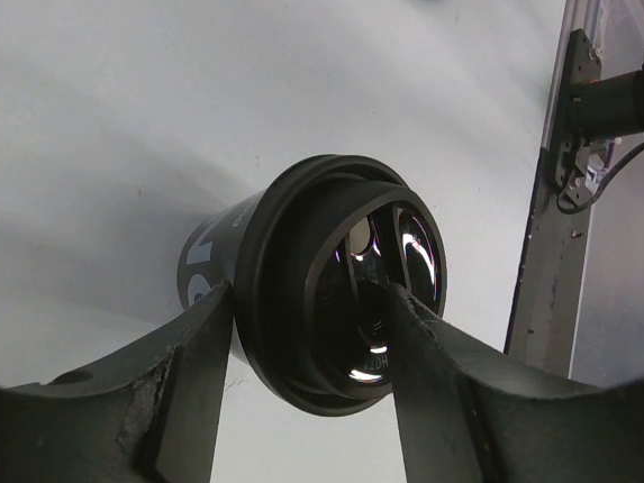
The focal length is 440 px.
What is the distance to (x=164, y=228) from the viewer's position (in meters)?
0.21

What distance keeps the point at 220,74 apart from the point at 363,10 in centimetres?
12.5

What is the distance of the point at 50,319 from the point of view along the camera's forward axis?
0.18 m

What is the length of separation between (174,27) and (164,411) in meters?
0.20

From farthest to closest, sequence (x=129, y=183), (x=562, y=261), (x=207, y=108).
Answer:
(x=562, y=261) > (x=207, y=108) > (x=129, y=183)

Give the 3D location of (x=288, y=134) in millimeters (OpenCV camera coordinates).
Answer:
(-20, -63, 257)

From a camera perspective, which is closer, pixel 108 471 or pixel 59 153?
pixel 108 471

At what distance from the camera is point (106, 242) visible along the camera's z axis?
19.4 centimetres

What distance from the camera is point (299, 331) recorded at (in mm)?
123

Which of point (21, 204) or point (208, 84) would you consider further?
point (208, 84)

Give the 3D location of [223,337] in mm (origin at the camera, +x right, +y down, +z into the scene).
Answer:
(-29, 28, 129)

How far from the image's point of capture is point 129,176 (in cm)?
20.1

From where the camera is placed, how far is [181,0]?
220 mm

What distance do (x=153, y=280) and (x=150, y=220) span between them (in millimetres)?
28

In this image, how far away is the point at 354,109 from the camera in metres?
0.29

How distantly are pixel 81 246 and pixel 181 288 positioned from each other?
47mm

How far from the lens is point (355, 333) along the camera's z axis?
0.446 ft

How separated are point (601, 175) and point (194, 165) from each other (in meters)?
0.48

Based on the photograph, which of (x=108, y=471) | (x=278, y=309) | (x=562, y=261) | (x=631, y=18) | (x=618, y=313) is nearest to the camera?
(x=108, y=471)

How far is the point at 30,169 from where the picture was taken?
0.18m

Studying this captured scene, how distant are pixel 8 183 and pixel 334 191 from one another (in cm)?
13.4

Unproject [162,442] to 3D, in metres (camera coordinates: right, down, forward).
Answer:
(-0.029, 0.036, 0.078)

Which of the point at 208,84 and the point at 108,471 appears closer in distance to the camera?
the point at 108,471
